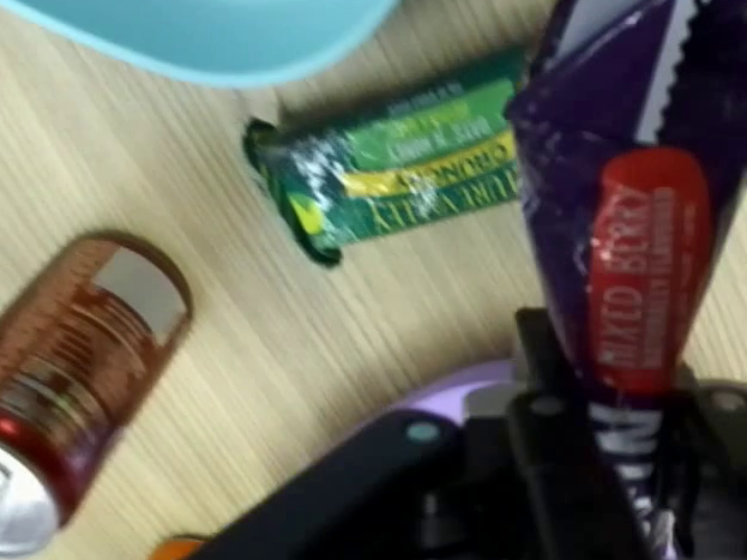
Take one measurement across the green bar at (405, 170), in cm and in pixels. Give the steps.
Real span: about 4.1 cm
Edge pixels: (384, 98), (421, 225)
Apparent span = sqrt((421 - 384)^2 + (225 - 98)^2) = 132 px
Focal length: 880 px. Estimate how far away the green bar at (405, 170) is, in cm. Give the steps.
Depth = focal length * real span / apparent span = 880 * 4.1 / 132 = 27.3 cm
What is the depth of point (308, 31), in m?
0.251
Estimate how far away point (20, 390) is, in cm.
25.5
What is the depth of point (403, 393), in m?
0.344
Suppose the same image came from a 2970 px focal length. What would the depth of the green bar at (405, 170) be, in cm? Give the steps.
Depth = focal length * real span / apparent span = 2970 * 4.1 / 132 = 92.2 cm
